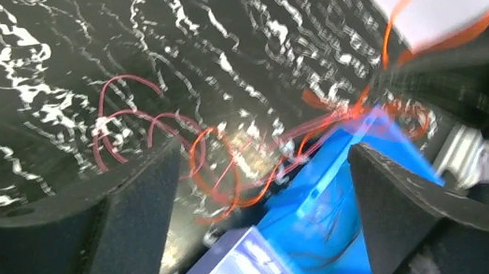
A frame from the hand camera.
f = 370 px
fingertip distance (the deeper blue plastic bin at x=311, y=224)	404 mm
